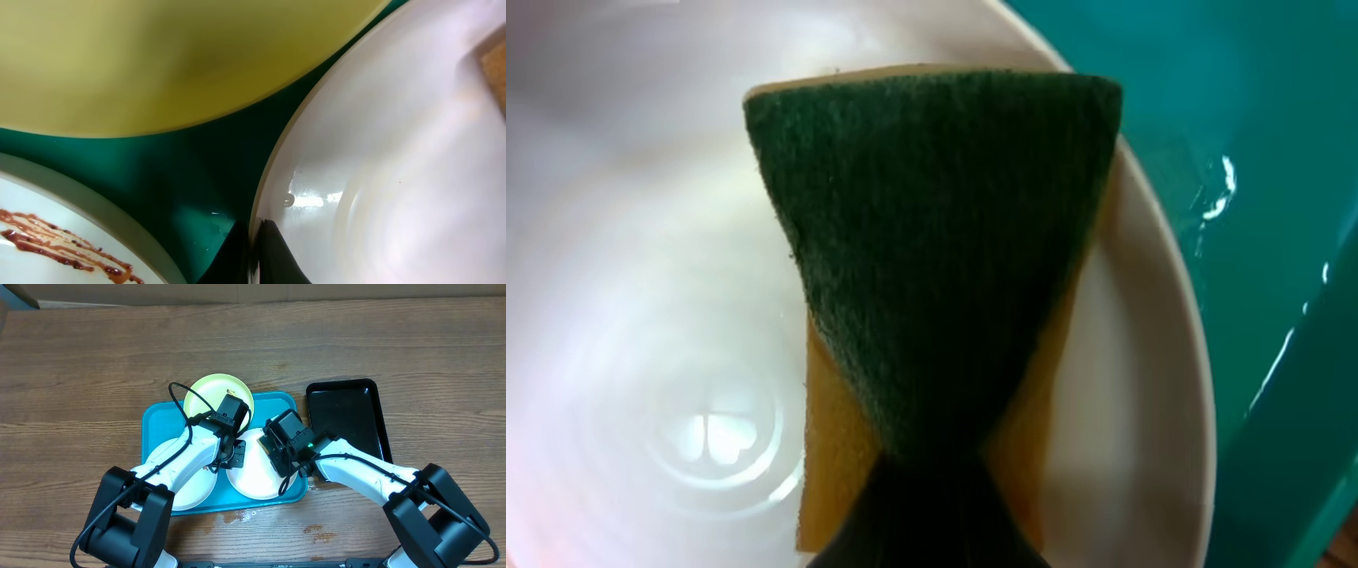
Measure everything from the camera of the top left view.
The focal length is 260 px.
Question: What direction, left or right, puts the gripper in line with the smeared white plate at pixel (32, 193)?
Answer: Left.

